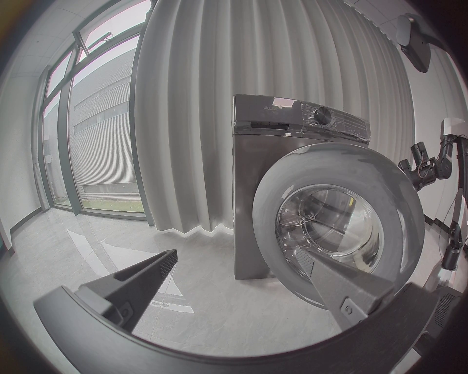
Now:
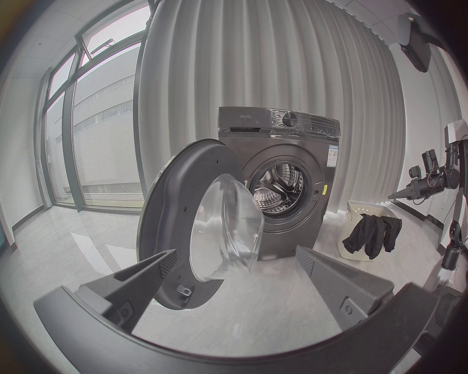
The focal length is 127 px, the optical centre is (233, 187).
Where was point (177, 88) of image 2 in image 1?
[180, 79]
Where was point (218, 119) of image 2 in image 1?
[234, 112]
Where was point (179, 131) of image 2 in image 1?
[181, 128]
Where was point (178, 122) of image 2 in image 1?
[179, 118]
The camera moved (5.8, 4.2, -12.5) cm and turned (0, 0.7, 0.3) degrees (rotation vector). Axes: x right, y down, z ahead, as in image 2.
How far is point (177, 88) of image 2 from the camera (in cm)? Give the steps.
Same point in image 1: (180, 79)
Lens distortion: too large to triangulate
Depth ≈ 74.4 cm
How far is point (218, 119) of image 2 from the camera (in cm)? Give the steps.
Same point in image 1: (234, 112)
Lens distortion: too large to triangulate
Depth ≈ 46.0 cm
